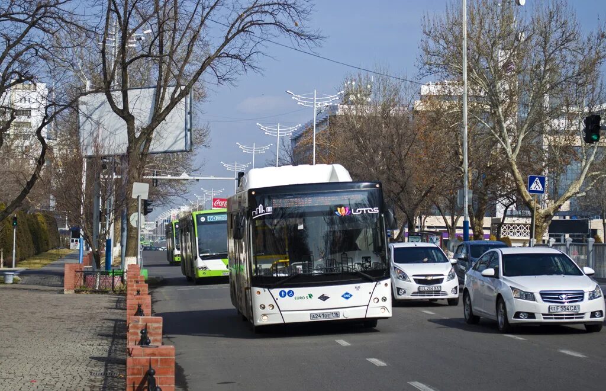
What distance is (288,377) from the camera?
10.4 metres

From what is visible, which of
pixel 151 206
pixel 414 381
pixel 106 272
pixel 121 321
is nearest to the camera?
pixel 414 381

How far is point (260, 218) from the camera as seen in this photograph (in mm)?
15000

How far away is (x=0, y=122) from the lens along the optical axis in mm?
24203

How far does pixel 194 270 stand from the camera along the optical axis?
34.4 meters

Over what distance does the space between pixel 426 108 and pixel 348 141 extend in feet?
21.1

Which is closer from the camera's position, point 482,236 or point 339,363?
point 339,363

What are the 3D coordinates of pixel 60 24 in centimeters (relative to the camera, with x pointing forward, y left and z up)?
(1797, 518, 364)

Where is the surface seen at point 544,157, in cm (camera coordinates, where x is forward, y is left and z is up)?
(5075, -1453, 226)

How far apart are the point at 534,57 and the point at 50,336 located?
103ft

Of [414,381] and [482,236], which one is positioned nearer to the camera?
[414,381]

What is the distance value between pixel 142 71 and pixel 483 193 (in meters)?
22.6

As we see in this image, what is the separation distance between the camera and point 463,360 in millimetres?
11508

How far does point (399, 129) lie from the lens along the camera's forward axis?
45.2 metres

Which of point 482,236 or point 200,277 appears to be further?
point 482,236

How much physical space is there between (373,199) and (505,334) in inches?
130

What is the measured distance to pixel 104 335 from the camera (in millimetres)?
15344

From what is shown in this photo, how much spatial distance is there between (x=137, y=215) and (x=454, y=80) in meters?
23.4

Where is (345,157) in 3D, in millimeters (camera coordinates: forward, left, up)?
(49125, -2502, 2191)

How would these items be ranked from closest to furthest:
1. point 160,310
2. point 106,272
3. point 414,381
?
point 414,381 < point 160,310 < point 106,272

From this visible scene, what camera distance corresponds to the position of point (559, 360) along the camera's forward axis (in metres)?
11.3

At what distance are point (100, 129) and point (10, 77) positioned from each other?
1575 cm

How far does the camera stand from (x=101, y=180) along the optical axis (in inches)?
1321
